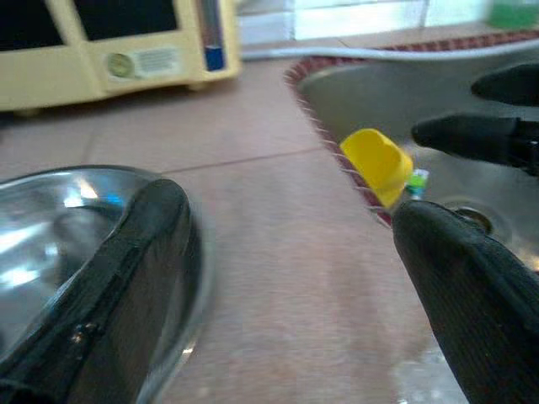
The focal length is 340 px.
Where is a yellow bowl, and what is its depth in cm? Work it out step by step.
Pixel: (384, 166)
Endpoints: (358, 130), (403, 189)
Apparent span = √((403 − 358)² + (189 − 130)²) = 74 px
Real span ≈ 8.5 cm
Depth = focal length × real span ÷ apparent span = 340 × 8.5 ÷ 74 = 39.1 cm
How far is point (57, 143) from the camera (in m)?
0.271
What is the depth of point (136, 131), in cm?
28.1
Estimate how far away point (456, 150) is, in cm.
22.1
